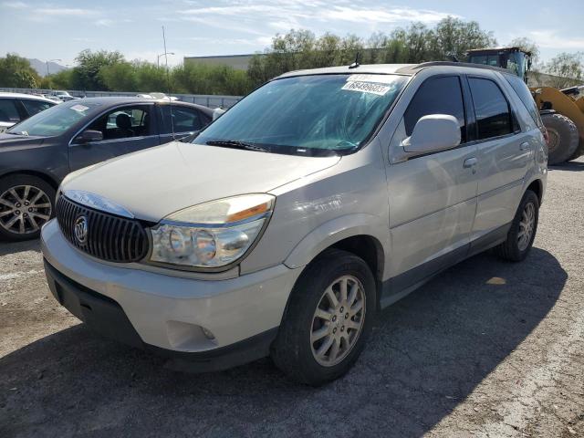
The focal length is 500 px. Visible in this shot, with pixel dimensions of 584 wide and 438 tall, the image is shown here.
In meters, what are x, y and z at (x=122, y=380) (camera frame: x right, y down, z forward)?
(-0.96, 0.91, 2.84)

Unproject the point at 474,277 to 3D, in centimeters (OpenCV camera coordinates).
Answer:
(168, 54, 459)

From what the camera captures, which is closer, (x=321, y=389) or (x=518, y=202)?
(x=321, y=389)

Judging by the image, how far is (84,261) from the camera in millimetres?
2555

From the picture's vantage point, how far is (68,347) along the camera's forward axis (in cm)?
319

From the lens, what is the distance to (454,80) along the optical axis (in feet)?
12.4

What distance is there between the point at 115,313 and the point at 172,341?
310 millimetres

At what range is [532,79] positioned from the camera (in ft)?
142

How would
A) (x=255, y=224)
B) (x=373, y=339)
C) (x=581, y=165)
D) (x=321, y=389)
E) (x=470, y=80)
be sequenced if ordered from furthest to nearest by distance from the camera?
(x=581, y=165)
(x=470, y=80)
(x=373, y=339)
(x=321, y=389)
(x=255, y=224)

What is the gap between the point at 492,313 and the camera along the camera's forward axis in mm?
3840

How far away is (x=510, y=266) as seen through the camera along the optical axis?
4.86 metres

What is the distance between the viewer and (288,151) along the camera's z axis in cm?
299

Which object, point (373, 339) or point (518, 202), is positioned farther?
point (518, 202)

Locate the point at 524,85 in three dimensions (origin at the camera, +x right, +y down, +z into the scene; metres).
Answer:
(2.29, -1.32, 4.94)

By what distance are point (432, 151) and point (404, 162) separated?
0.95ft

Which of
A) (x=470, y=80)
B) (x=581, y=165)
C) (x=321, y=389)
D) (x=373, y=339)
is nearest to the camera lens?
(x=321, y=389)

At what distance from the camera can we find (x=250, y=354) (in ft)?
7.85

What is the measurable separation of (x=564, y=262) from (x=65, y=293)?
4.61 metres

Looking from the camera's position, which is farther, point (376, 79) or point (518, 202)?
point (518, 202)

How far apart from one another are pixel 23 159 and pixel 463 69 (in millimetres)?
4480

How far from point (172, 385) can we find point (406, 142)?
6.45 ft

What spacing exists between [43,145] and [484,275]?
4828 millimetres

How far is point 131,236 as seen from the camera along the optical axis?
2.34 meters
